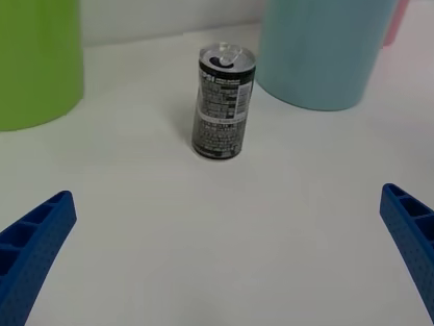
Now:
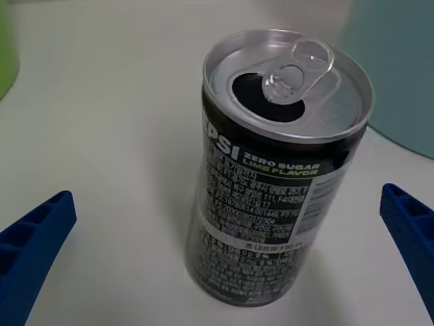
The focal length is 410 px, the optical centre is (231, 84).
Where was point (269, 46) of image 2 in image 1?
[220, 48]
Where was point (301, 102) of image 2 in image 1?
[232, 63]
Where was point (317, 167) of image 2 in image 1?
[239, 81]
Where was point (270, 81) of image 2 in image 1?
[221, 58]
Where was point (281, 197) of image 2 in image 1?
[229, 94]
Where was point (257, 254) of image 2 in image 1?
[223, 125]
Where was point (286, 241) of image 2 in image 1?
[233, 117]
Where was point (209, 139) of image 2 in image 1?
[203, 77]
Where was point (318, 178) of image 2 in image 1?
[240, 86]
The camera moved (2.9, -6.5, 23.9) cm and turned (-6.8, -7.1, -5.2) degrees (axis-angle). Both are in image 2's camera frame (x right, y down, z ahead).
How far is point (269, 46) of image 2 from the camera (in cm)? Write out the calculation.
Match in image 1: (220, 48)
Lens distortion: small
With the camera's turn undone = (220, 48) rotated by (6.8, 7.1, 5.2) degrees = (277, -1)
Shift in y = -1 - 46 = -47 px
Pixels from centre = -1 - 84 = -85 px
Depth = (focal length × move down - pixels from centre × move ahead) / shift = (410 × (-6.5) - (-85) × 23.9) / (-47) = (-2665 - (-2031.5)) / (-47) = -633.5 / (-47) = 13.5 cm
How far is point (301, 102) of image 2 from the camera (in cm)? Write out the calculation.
Match in image 1: (232, 63)
Lens distortion: small
With the camera's turn undone = (232, 63) rotated by (6.8, 7.1, 5.2) degrees = (288, 16)
Shift in y = 16 - 102 = -86 px
Pixels from centre = 16 - 84 = -68 px
Depth = (focal length × move down - pixels from centre × move ahead) / shift = (410 × (-6.5) - (-68) × 23.9) / (-86) = (-2665 - (-1625.2)) / (-86) = -1039.8 / (-86) = 12.1 cm
